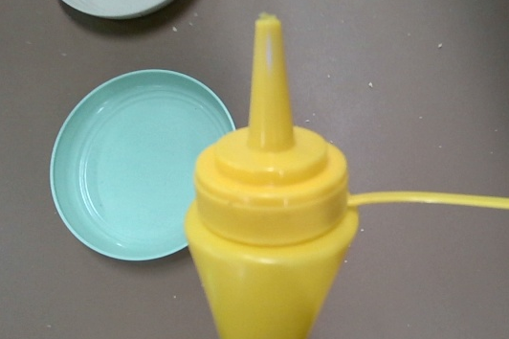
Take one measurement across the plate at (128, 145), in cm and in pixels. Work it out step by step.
Physical span ≈ 19.7 cm
Opposite edges: (97, 251), (170, 71)
Span in pixels = √((170 - 97)² + (251 - 71)²) = 194 px
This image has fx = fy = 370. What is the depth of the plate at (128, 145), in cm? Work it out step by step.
Distance from the camera = focal length · physical span / span in pixels = 370 · 19.7 / 194 = 37.6 cm
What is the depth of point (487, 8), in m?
0.404
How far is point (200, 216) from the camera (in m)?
0.080
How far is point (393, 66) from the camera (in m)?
0.399
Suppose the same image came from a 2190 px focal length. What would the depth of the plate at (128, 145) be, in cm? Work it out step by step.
Distance from the camera = focal length · physical span / span in pixels = 2190 · 19.7 / 194 = 222.4 cm
